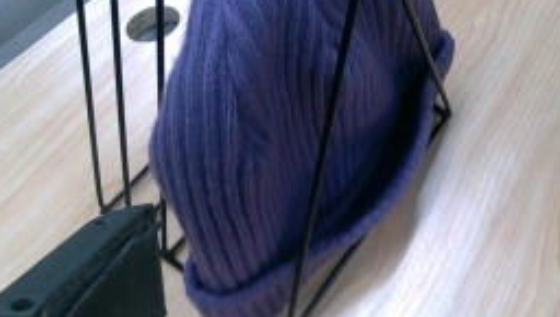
The point at 364,162 sits 25.6 cm from the camera.
The actual distance between the point at 558,57 and the point at 364,162 is close to 19.6 cm.
Seen from the camera, the point at 294,97 lies at a depth of 18.1 cm.
